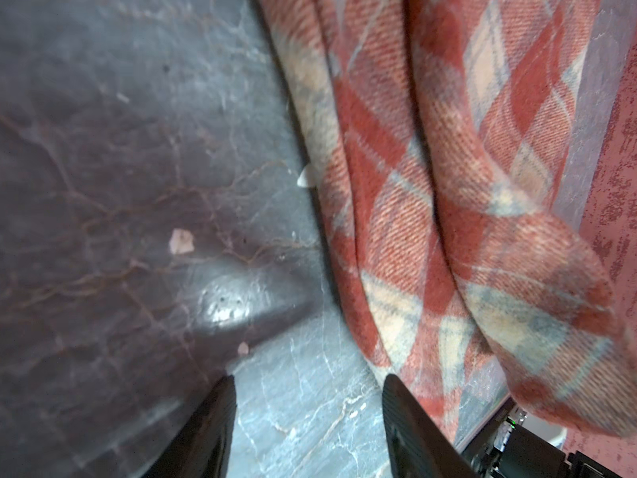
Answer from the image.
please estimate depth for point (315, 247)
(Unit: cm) Around 11.0 cm
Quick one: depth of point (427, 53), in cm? Around 9.9 cm
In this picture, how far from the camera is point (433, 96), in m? Around 0.103 m
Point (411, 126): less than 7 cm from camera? Nope
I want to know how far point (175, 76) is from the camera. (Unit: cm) Around 6.8 cm
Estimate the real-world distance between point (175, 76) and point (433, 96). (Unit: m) Around 0.089 m
